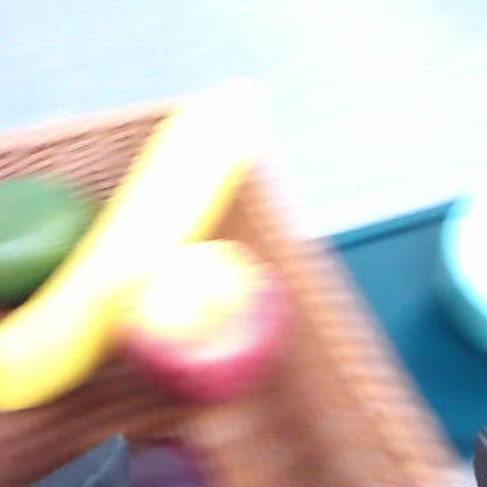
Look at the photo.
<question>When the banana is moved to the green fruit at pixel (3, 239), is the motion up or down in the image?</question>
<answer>up</answer>
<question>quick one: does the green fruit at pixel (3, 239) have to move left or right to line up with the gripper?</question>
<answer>right</answer>
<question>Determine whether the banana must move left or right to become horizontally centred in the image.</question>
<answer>right</answer>
